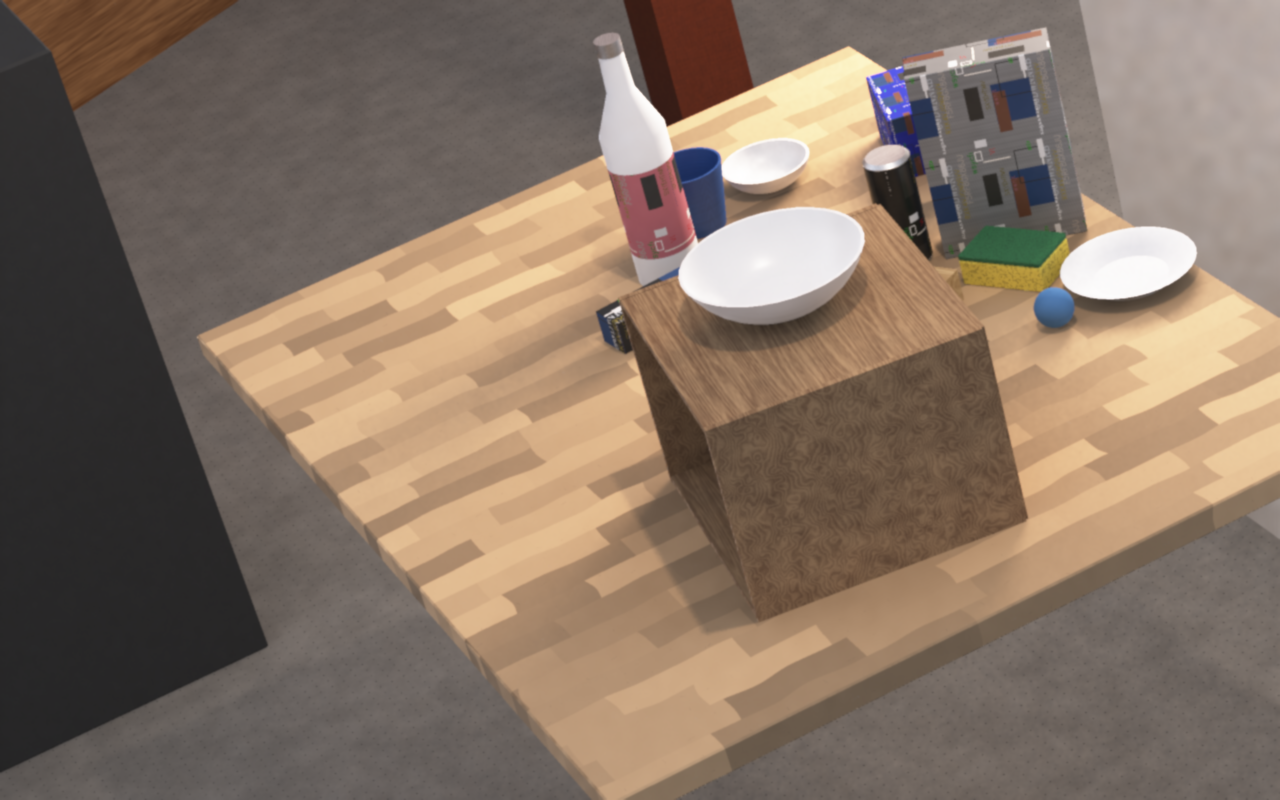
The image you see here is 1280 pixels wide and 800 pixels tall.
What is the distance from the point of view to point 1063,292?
12.497 ft

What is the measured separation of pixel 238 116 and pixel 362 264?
8.150 feet

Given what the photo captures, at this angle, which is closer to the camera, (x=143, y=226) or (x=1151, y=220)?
(x=1151, y=220)

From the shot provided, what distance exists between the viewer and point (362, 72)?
6797mm

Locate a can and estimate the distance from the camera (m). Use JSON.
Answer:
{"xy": [898, 192], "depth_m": 3.956}

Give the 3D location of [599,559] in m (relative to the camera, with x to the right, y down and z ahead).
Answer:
(-0.041, 0.161, 3.663)

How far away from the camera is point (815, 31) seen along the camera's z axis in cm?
646.7

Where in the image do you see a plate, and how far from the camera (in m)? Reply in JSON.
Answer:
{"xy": [1128, 263], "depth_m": 3.896}

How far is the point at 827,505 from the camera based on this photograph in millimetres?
3461

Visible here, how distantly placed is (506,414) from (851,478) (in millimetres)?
613

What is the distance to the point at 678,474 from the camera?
3750mm

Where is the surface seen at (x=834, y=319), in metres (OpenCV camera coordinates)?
(0.188, -0.078, 3.506)

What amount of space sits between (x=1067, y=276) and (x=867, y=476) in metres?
0.522

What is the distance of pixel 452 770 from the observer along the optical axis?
15.803 feet

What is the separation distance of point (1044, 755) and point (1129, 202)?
2.497 feet

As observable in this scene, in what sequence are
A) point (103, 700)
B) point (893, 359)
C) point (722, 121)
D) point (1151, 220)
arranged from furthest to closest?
point (103, 700), point (1151, 220), point (722, 121), point (893, 359)

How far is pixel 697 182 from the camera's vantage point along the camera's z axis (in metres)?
4.141

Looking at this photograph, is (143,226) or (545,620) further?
(143,226)

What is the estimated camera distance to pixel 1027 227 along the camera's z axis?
3983 mm
